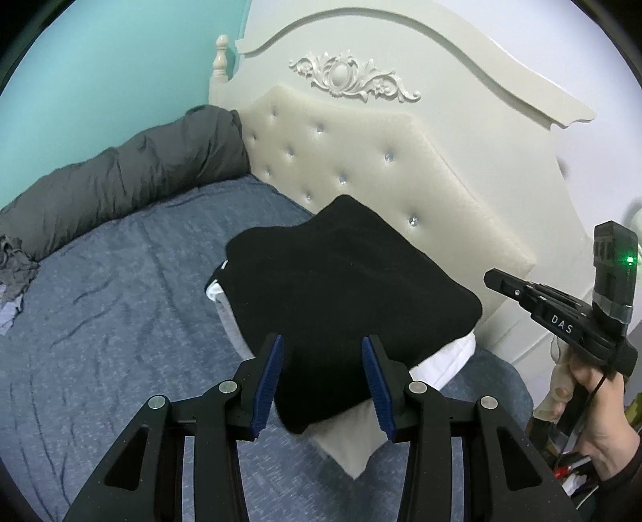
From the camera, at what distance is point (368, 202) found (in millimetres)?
536

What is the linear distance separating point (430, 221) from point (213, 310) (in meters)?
0.458

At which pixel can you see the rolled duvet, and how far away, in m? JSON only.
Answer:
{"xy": [119, 180], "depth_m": 0.522}

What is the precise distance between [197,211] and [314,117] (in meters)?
0.419

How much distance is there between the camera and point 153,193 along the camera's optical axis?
0.605 m

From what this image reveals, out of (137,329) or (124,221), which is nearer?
(137,329)

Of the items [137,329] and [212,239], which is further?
[212,239]

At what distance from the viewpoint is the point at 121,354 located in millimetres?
327

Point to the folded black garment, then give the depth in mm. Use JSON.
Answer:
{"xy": [340, 296], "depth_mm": 191}

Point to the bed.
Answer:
[100, 320]

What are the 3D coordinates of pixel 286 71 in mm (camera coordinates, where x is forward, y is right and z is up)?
(522, -103, 570)

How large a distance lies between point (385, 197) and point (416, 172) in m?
0.094

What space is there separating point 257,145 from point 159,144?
0.331m

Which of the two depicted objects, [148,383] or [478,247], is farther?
[478,247]

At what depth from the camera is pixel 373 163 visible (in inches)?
18.92

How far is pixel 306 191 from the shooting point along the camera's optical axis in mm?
663

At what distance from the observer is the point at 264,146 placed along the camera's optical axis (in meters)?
0.703

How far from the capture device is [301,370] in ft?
0.497

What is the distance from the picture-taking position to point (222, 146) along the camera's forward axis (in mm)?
662

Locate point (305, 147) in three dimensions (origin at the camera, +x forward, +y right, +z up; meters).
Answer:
(0.593, -0.046, 0.332)
